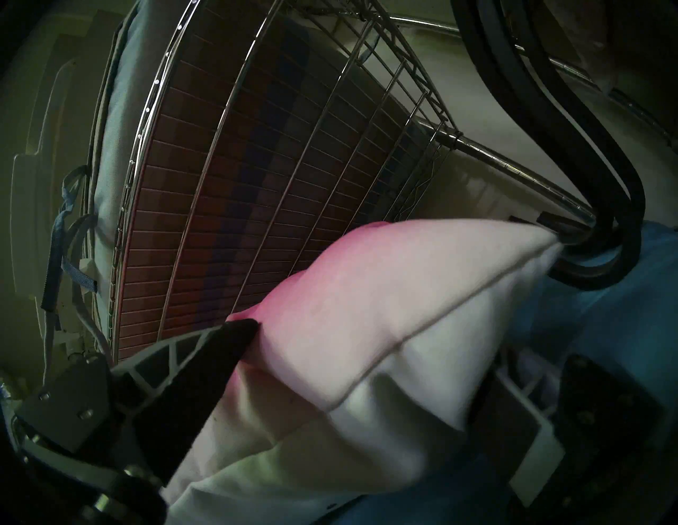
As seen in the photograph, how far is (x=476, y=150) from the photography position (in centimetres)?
42.9

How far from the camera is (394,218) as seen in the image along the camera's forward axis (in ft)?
1.73

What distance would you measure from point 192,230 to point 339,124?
0.19 meters

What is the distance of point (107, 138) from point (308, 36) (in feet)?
0.65

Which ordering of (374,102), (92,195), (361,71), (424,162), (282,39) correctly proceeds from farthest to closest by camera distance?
(424,162) > (374,102) > (361,71) > (92,195) > (282,39)

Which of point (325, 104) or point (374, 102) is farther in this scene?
point (374, 102)

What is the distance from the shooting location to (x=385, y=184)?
43.0 centimetres

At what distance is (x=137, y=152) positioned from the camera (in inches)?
6.55

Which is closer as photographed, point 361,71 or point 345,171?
point 361,71

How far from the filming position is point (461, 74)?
530 millimetres

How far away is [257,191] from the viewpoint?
0.26m

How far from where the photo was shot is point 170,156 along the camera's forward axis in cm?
18.5

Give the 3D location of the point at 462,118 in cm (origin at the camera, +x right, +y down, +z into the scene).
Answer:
(28.6, -31.3, 53.7)

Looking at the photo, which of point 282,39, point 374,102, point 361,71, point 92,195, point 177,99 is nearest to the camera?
point 177,99

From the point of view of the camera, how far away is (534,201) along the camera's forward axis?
1.493 ft

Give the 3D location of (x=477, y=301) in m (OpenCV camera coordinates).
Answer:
(0.039, 0.012, 0.067)

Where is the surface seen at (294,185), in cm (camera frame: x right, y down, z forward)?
(-4.7, -8.4, 29.5)

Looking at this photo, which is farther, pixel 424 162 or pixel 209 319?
pixel 424 162

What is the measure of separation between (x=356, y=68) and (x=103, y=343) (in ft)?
1.10

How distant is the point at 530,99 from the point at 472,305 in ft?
0.36

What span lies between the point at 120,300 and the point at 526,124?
322 mm

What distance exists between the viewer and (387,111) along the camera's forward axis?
0.33m

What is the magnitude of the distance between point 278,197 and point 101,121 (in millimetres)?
185
